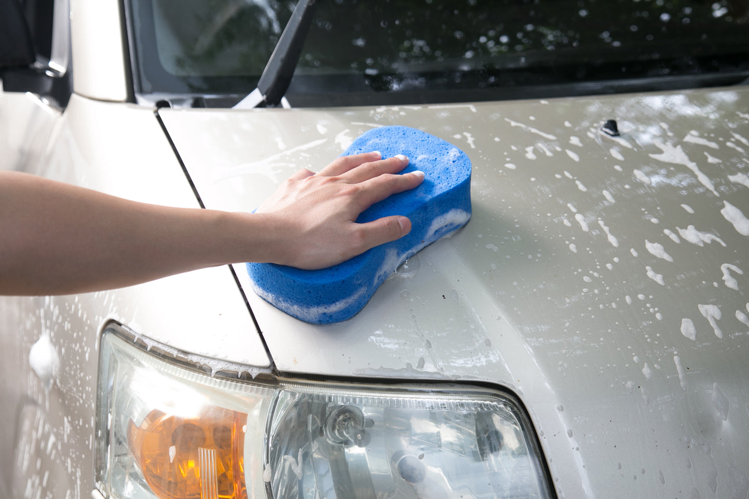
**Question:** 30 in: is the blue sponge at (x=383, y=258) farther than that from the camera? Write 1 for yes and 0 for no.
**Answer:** 0

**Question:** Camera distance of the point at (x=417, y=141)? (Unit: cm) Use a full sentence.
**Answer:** The distance from the camera to the point at (x=417, y=141) is 71.1 cm.

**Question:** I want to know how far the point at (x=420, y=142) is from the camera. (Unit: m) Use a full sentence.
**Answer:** The camera is separated from the point at (x=420, y=142) by 0.710 m.

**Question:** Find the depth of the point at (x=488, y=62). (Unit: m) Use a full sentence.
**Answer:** The camera sees the point at (x=488, y=62) at a depth of 0.862 m.

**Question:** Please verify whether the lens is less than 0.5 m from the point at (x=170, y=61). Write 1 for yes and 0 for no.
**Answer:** 0

